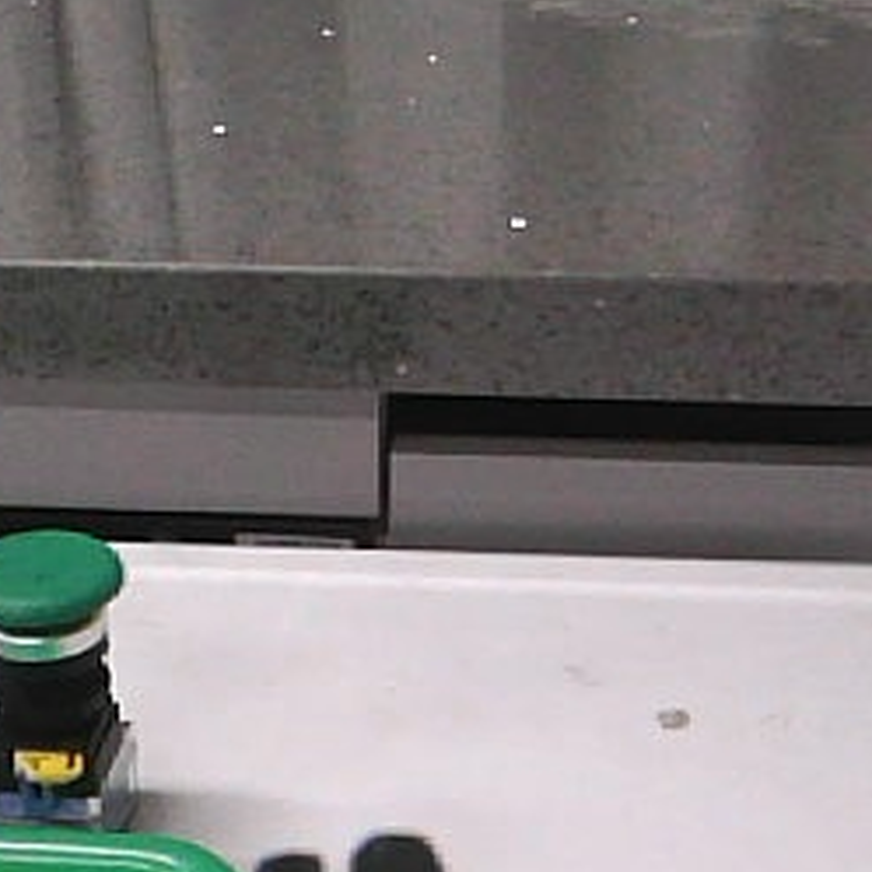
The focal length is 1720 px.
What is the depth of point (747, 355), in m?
0.510
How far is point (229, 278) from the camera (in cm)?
51.5
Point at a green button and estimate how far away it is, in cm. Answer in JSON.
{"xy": [47, 681], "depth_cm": 38.8}
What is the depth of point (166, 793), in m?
0.445
